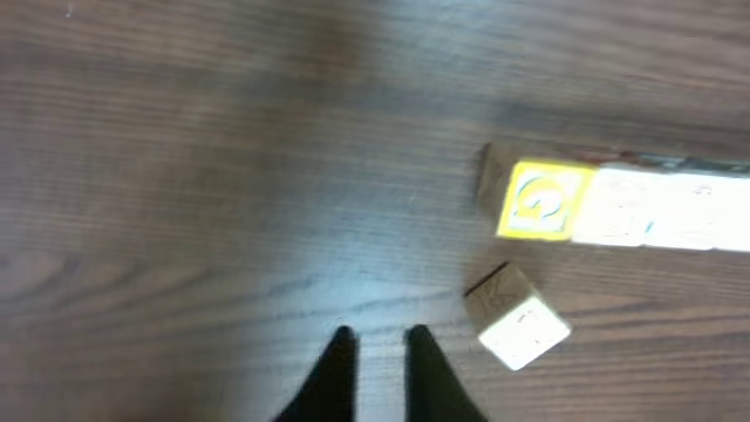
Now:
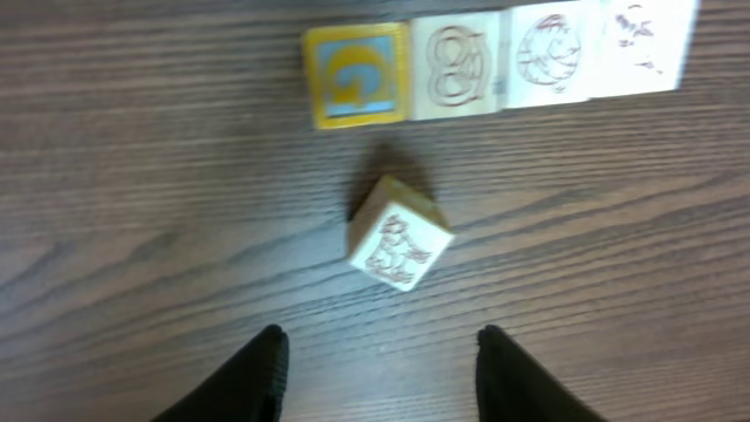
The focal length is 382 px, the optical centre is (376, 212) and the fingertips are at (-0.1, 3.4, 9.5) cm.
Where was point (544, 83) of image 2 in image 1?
[681, 232]
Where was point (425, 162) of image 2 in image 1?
[545, 259]
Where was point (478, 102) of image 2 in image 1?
[626, 237]
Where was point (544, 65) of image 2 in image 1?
[686, 219]
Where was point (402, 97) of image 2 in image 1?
[569, 223]
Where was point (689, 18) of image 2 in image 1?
out of view
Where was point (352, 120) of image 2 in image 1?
[526, 232]
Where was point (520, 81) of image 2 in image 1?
[664, 228]
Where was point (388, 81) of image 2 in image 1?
[564, 209]
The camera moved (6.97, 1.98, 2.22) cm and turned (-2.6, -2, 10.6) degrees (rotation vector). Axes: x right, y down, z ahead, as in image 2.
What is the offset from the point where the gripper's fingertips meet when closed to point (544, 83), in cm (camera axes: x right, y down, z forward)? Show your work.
In image 1: (681, 232)
Lens distortion: small
Without the rotation = (681, 232) rotated by (2.6, 2, -10.6) degrees = (701, 156)
Shift in x = 701 - 544 = 157 px
Pixels from centre = 701 - 376 = 325 px
Depth = (focal length * move right - pixels from centre * move ahead) / shift = (382 * 6.97 - 325 * 2.22) / 157 = (2662.54 - 721.5) / 157 = 1941.04 / 157 = 12.4 cm
Right of the camera = (x - centre x) * depth / focal length = (544 - 376) * 12.4 / 382 = 5.5 cm
Down from the camera = (y - centre y) * depth / focal length = (83 - 212) * 12.4 / 382 = -4.2 cm
Offset = (right, down, depth) - fingertips = (5.5, -4.2, 12.4) - (-0.1, 3.4, 9.5) = (5.6, -7.6, 2.9) cm
Would closing now pinch that exact spot? no
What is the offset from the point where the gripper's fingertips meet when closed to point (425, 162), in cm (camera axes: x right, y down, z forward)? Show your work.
In image 1: (545, 259)
Lens distortion: small
Without the rotation = (545, 259) rotated by (2.6, 2, -10.6) degrees = (565, 209)
Shift in x = 565 - 425 = 140 px
Pixels from centre = 565 - 376 = 189 px
Depth = (focal length * move right - pixels from centre * move ahead) / shift = (382 * 6.97 - 189 * 2.22) / 140 = (2662.54 - 419.58) / 140 = 2242.96 / 140 = 16.0 cm
Right of the camera = (x - centre x) * depth / focal length = (425 - 376) * 16.0 / 382 = 2.1 cm
Down from the camera = (y - centre y) * depth / focal length = (162 - 212) * 16.0 / 382 = -2.1 cm
Offset = (right, down, depth) - fingertips = (2.1, -2.1, 16.0) - (-0.1, 3.4, 9.5) = (2.2, -5.5, 6.5) cm
Would closing now pinch that exact spot? no
